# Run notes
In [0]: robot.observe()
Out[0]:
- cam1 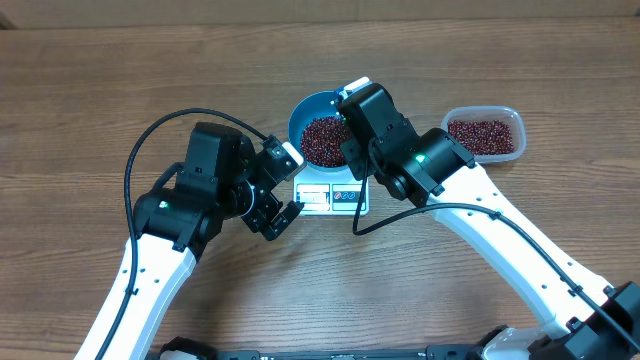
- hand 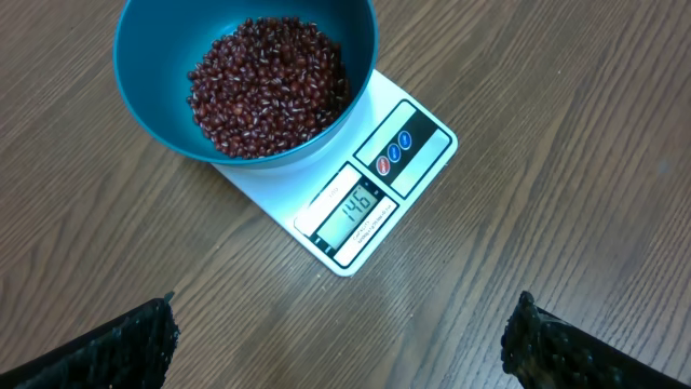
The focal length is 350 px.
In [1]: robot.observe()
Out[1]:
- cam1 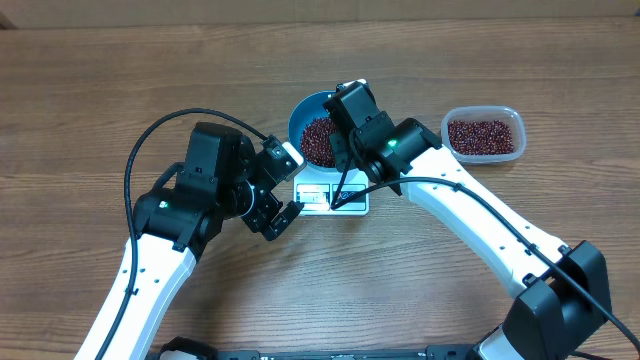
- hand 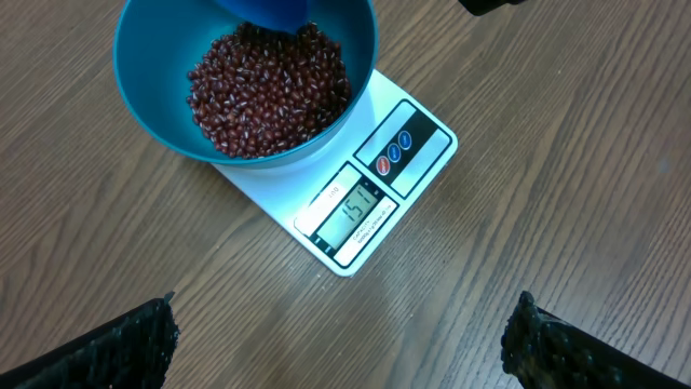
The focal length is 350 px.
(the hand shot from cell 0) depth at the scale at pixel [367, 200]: 11 inches.
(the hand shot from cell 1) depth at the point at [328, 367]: 11 inches.
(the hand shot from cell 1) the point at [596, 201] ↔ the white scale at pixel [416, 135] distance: 6 inches.
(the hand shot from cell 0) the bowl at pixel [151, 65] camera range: 10 inches.
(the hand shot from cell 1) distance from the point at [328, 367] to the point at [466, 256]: 6 inches.
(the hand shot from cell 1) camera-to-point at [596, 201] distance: 12 inches.
